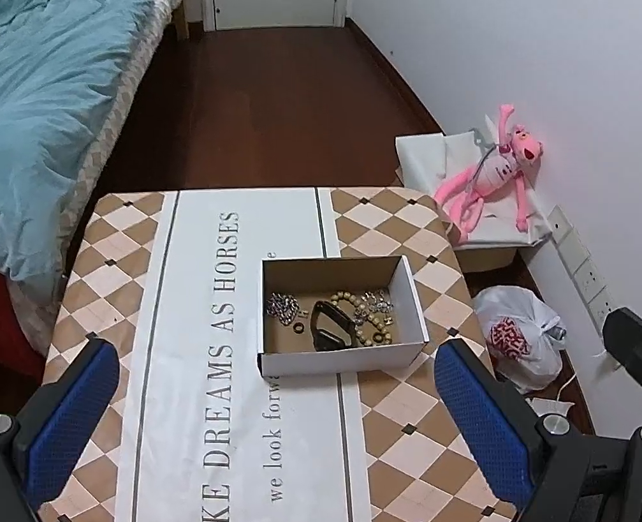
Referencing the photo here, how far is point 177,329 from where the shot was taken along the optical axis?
460mm

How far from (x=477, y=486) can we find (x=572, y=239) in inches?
28.68

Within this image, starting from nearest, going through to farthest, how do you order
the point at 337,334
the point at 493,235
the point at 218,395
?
the point at 218,395 → the point at 337,334 → the point at 493,235

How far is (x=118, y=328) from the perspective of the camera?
0.447 m

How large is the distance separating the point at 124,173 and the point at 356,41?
167.8 centimetres

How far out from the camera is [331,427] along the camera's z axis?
0.411m

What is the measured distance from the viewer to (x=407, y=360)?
442mm

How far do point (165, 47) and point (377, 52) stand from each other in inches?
49.28

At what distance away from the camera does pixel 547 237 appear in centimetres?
95.2

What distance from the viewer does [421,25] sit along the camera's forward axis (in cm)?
140.2

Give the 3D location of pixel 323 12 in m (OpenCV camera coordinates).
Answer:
(0.058, -1.618, 2.202)

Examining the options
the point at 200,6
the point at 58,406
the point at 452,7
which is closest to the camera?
the point at 58,406

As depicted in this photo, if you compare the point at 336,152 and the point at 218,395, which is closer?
the point at 218,395

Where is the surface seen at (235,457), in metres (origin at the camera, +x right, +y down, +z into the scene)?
(-0.086, 0.213, 0.377)

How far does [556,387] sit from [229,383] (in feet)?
2.981

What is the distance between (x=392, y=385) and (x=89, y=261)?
1.476ft

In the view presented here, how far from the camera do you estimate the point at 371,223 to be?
0.602 metres

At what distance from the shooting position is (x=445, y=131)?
142.9cm

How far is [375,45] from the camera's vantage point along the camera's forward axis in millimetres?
1948

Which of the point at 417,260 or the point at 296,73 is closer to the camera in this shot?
the point at 417,260

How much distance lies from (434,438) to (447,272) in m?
0.245

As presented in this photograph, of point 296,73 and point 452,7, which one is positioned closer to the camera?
point 452,7

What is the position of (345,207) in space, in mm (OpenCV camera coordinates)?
(40, -84, 619)
